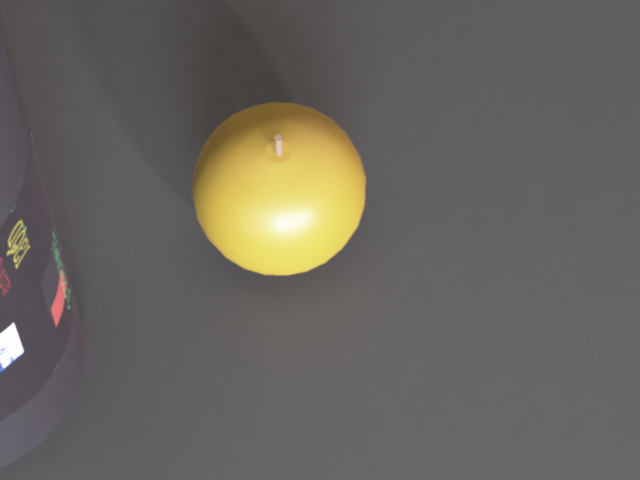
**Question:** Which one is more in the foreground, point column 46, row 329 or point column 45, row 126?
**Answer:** point column 46, row 329

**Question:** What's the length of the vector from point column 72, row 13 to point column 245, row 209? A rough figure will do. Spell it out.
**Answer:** one hundred thirty-four millimetres

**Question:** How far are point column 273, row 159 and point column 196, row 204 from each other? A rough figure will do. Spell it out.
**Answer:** thirty-five millimetres

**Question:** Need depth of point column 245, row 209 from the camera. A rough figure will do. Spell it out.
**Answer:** six hundred forty-eight millimetres

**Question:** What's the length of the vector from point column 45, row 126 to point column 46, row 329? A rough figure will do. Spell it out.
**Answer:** one hundred thirty-one millimetres

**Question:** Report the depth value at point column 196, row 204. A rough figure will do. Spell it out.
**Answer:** six hundred sixty-six millimetres

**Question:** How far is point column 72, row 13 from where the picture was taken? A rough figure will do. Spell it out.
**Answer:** seven hundred thirty-four millimetres

